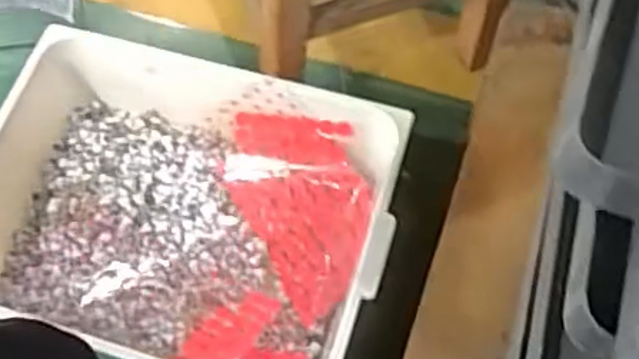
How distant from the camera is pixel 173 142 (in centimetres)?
81.0

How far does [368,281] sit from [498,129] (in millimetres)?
168

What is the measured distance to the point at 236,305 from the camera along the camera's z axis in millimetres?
740

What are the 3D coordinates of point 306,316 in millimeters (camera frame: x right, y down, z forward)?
(-12, 124, 745)

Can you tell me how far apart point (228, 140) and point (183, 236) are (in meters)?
0.105

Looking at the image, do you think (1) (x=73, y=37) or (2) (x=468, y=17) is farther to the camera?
(2) (x=468, y=17)

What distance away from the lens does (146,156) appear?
0.798 m

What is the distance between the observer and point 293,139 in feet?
2.550

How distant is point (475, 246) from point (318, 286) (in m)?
0.164

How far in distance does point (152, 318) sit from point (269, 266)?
0.388ft

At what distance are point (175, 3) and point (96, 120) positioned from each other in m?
0.217

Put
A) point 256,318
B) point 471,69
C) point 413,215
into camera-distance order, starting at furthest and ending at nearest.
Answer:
point 471,69 → point 413,215 → point 256,318

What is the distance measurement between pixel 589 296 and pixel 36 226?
1.802 feet

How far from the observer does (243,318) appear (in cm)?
72.0

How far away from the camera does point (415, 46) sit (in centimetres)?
91.3

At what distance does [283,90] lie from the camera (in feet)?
2.459

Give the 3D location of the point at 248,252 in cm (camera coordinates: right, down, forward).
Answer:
(-6.8, 6.9, 77.4)

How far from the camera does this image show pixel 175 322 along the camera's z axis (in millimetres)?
736

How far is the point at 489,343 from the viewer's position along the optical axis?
0.613 metres

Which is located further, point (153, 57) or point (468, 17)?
point (468, 17)

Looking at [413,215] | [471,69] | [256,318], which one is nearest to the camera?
[256,318]

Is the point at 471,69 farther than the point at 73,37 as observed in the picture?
Yes

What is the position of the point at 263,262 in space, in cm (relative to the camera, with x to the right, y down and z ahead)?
(-5.2, 7.8, 76.9)
